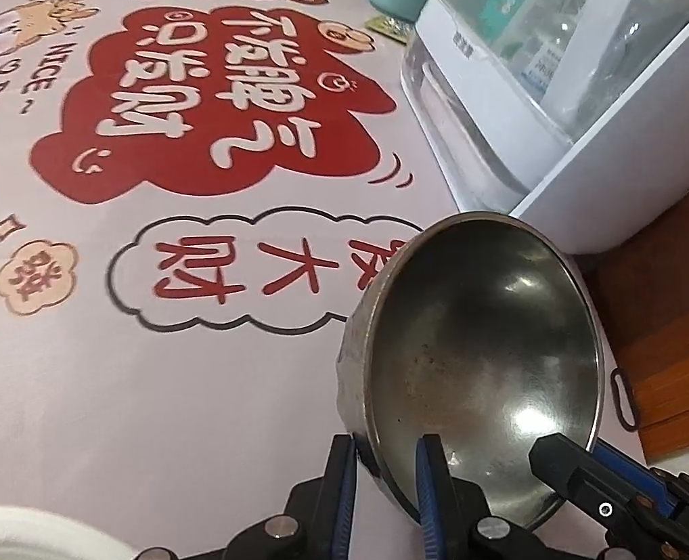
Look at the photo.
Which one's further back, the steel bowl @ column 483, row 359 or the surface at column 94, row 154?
The surface at column 94, row 154.

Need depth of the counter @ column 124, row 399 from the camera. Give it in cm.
~17.7 cm.

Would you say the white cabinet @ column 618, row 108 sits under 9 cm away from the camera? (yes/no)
No.

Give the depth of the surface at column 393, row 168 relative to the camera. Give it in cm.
~32.1 cm.

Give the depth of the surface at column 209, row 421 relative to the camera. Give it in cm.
~18.4 cm.

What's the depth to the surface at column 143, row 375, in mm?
~186 mm.

